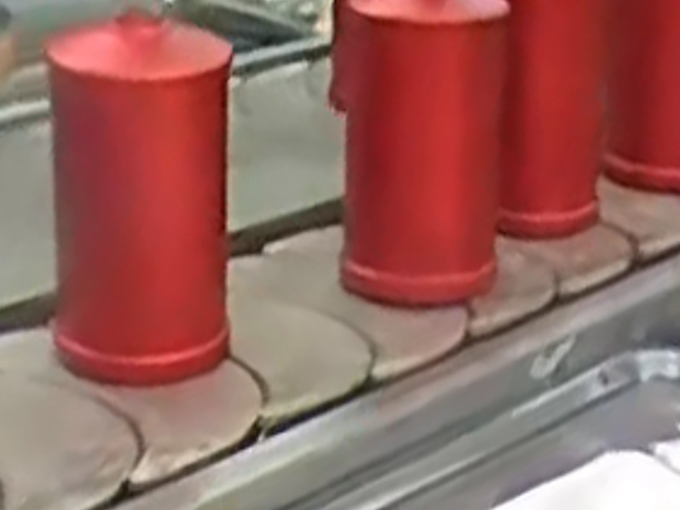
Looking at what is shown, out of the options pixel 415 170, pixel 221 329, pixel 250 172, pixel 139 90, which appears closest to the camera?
pixel 139 90

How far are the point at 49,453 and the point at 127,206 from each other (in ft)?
0.401

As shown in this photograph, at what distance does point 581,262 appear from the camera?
944mm

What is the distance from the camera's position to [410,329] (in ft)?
2.869

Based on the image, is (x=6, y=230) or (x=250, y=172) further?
(x=250, y=172)

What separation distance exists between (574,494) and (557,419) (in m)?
0.098

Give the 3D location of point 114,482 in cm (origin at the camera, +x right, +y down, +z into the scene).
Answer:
(-9.9, 10.0, 70.8)

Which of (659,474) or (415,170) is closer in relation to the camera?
(659,474)

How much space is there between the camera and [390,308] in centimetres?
90.7

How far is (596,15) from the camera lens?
1042 millimetres

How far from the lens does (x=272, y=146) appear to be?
1150 millimetres

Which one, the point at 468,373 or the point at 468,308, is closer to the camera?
the point at 468,373

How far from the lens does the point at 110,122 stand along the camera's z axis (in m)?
0.748

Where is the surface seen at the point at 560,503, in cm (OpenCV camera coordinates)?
(10.0, 11.4, 73.0)

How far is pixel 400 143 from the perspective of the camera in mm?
910

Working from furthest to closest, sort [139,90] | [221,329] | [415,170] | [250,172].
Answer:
[250,172] > [415,170] > [221,329] > [139,90]

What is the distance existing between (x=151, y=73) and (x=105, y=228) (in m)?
0.081

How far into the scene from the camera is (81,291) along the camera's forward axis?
0.796 m

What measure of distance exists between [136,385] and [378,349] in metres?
0.129

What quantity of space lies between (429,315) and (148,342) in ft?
0.540

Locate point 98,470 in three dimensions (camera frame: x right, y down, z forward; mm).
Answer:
(-108, 96, 721)

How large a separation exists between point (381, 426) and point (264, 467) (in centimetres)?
7.0

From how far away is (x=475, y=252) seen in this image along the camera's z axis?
3.174 ft
